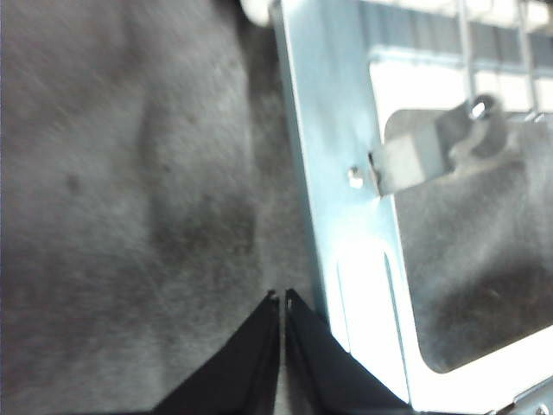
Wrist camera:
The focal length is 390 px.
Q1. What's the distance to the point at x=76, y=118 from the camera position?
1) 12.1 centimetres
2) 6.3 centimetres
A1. 1)

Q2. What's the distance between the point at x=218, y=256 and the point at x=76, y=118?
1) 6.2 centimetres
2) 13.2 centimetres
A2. 1)

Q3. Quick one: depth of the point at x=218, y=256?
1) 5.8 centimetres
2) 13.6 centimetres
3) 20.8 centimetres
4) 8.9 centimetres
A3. 2)

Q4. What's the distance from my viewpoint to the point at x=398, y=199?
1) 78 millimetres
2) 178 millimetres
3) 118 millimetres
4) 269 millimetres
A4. 2)

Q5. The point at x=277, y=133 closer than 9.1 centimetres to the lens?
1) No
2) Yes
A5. 1)

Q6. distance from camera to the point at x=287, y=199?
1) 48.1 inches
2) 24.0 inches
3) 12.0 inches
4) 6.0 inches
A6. 4)

